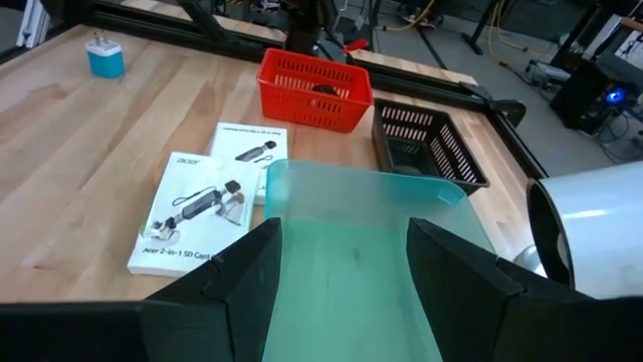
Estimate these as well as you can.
Operator: Find the depth of point 379,78.
Robot: 58.5 centimetres
Operator: Depth-wise, which is further back, point 288,304 or point 128,25?
Robot: point 128,25
Operator: How far is point 329,282 located from point 202,53?
Robot: 44.6 centimetres
Operator: Is point 334,304 more than 21 centimetres from where the picture was taken? (yes/no)
Robot: yes
Operator: Calculate the distance from point 381,327 to point 288,304.
Robot: 7.6 centimetres
